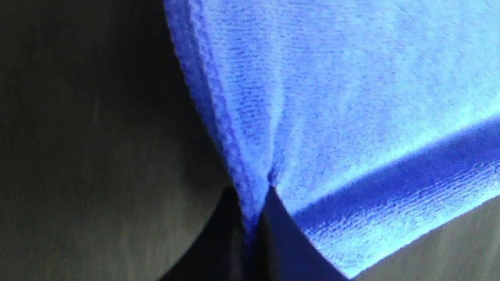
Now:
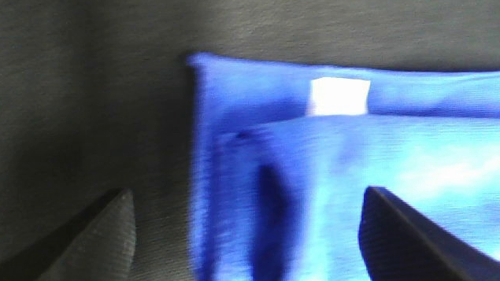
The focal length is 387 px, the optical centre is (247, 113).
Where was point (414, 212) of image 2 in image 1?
on the gripper
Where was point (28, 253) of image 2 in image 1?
on the gripper
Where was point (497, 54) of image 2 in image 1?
out of view
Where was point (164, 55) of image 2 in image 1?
out of view
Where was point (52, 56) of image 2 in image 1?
out of view
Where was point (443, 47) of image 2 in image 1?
out of view
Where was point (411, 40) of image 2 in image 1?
out of view
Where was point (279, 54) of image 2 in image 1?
out of view
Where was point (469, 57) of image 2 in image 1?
out of view
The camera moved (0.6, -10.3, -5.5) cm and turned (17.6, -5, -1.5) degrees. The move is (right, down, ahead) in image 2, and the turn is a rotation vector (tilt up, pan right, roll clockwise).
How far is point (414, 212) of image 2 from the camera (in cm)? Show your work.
Same point in image 1: it moves with the camera, so can't triangulate
Estimated depth ~ 10.1 cm
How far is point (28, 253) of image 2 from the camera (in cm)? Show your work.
Same point in image 1: it moves with the camera, so can't triangulate
Estimated depth ~ 8.0 cm
